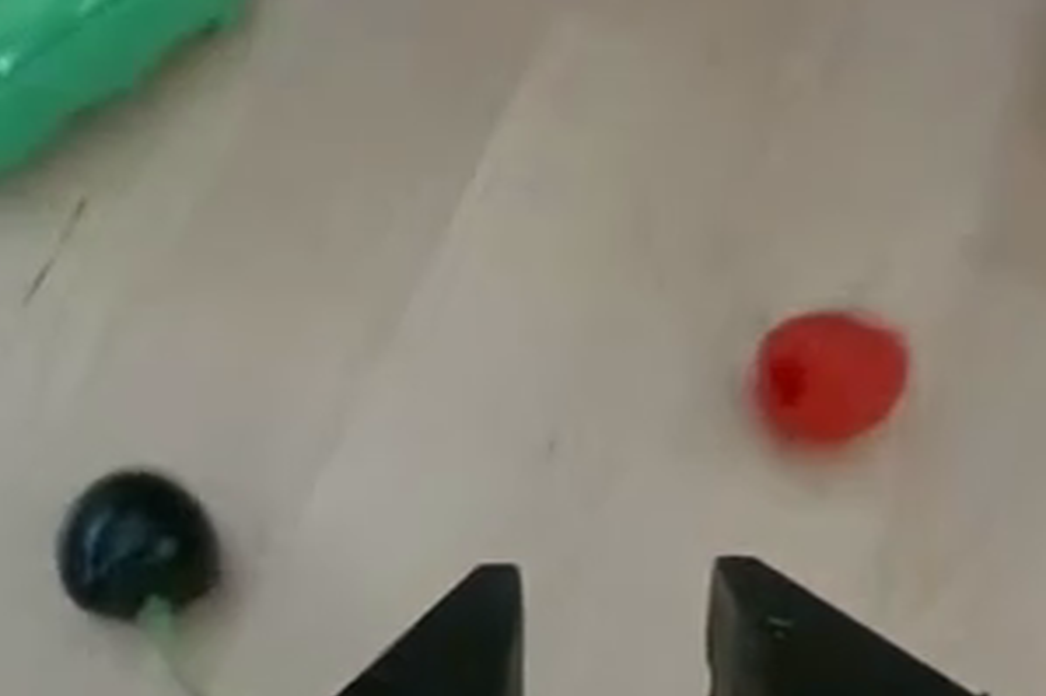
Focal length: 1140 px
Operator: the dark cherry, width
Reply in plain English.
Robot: It's about 0.023 metres across.
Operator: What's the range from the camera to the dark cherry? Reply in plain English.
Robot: The depth is 0.171 metres.
